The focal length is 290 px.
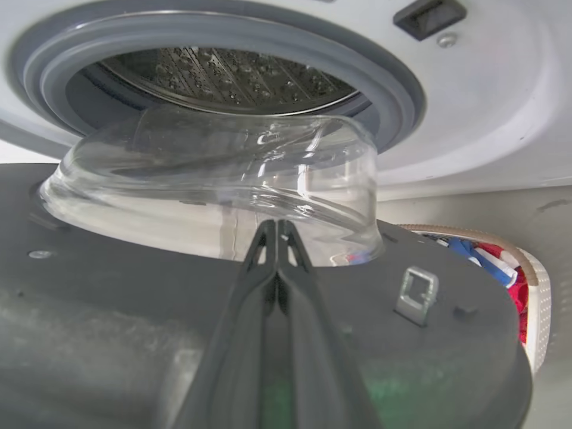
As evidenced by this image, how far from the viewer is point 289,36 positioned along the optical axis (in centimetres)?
14.7

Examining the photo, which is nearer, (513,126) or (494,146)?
(513,126)

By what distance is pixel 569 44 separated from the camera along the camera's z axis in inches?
4.78

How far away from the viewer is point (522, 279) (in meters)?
0.398

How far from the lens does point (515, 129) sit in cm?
22.5

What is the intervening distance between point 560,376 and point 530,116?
46.9cm

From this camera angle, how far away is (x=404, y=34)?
143mm

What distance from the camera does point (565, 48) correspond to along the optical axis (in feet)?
0.408

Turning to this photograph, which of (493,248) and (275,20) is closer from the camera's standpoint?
(275,20)

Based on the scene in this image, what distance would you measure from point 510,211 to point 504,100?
1.301 feet

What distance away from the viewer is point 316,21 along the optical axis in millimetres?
139

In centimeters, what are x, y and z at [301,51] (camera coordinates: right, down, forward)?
(0.8, -8.7, 15.8)

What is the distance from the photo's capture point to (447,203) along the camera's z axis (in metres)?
0.577

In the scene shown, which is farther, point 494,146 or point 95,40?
point 494,146

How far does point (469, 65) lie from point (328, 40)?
0.262 feet

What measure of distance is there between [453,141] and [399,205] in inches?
14.09

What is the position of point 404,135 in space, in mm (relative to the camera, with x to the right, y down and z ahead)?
(109, -74, 280)
